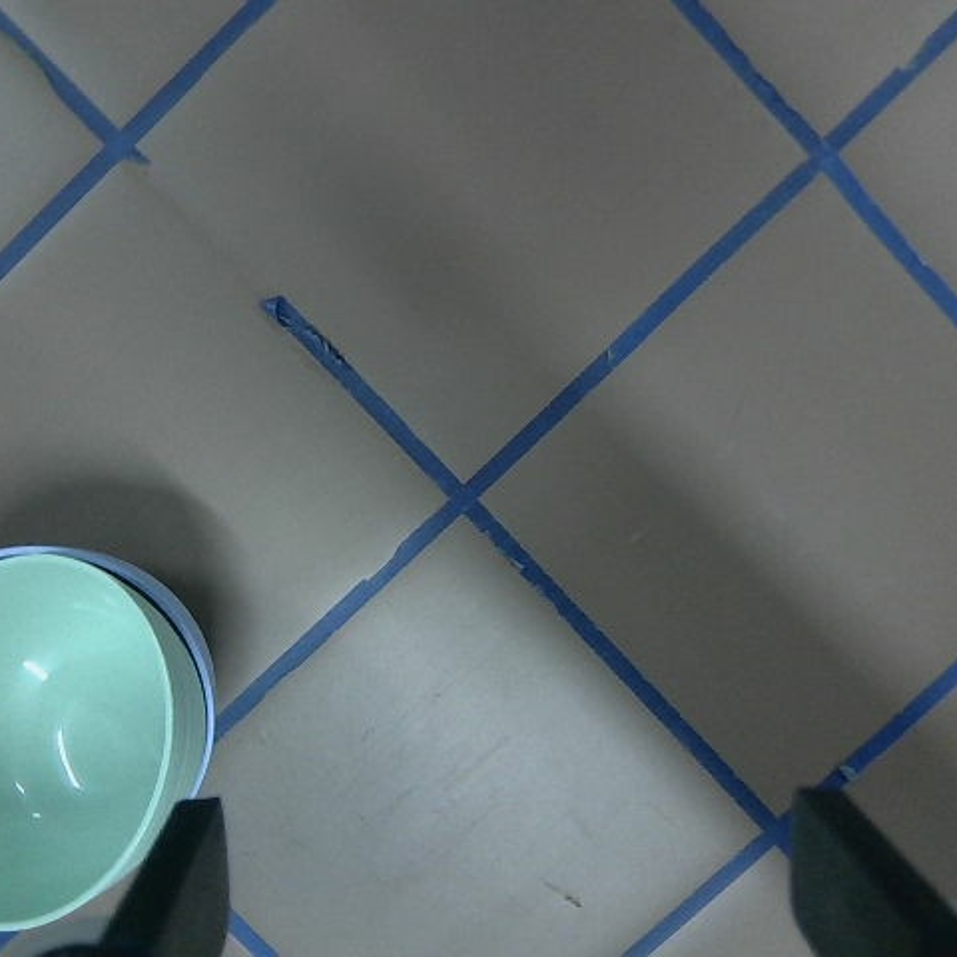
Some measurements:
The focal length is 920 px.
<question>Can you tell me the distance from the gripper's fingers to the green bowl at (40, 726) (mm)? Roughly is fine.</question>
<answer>about 365 millimeters</answer>
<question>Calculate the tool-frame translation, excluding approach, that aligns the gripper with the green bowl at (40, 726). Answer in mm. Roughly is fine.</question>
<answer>205 millimeters to the left, 94 millimeters down</answer>
